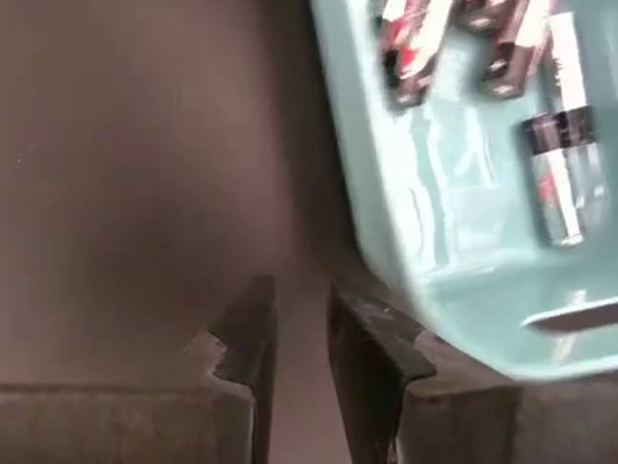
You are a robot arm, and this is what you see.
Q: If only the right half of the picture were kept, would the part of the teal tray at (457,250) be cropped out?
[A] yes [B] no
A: B
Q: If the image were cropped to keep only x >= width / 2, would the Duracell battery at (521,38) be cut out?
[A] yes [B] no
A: B
